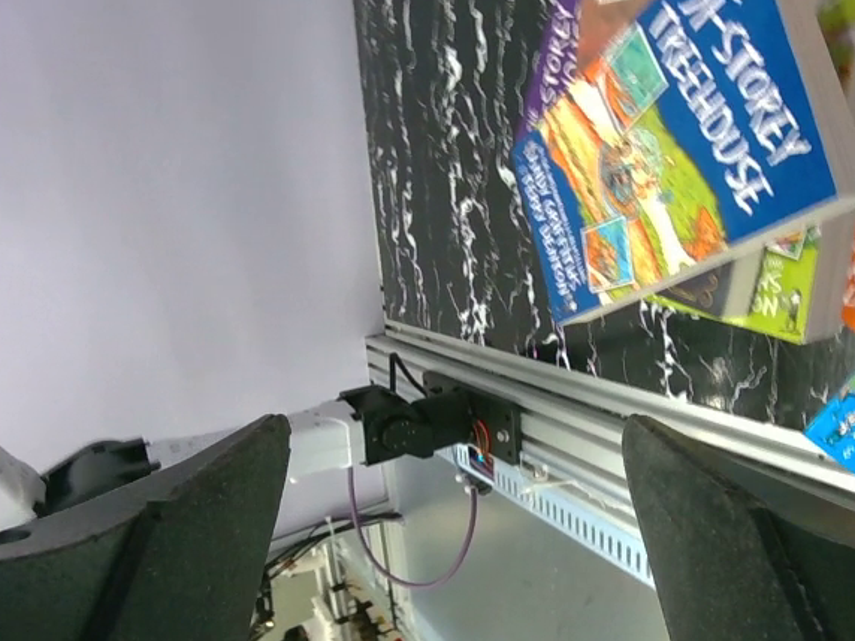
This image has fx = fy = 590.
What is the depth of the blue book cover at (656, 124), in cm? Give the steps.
True size ≈ 13.2 cm
Edges: (627, 27), (700, 270)
Apparent size = sqrt((700 - 627)^2 + (270 - 27)^2) = 254 px
Distance from the camera = focal length * true size / apparent size = 590 * 13.2 / 254 = 30.7 cm
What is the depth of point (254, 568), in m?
0.125
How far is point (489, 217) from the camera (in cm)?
59.1
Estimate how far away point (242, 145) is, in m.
0.797
